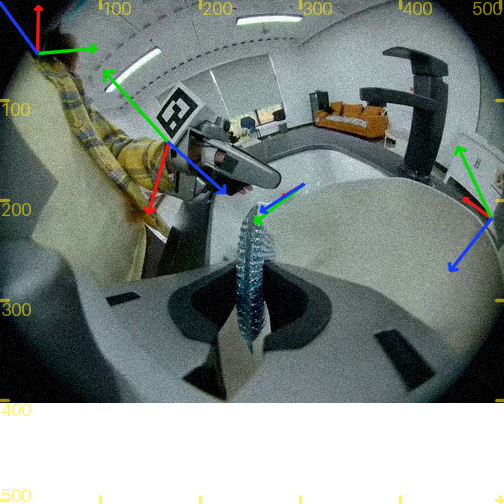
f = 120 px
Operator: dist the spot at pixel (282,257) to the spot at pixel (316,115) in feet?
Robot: 11.9
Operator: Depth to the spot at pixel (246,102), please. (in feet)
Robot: 9.2
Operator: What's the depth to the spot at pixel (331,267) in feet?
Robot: 0.5
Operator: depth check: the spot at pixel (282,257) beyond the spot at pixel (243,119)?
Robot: no
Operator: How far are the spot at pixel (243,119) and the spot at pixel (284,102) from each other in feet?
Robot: 4.2
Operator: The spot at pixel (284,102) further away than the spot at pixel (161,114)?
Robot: yes
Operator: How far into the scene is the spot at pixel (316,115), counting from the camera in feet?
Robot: 8.2
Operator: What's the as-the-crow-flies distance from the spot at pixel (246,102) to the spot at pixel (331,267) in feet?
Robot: 12.9
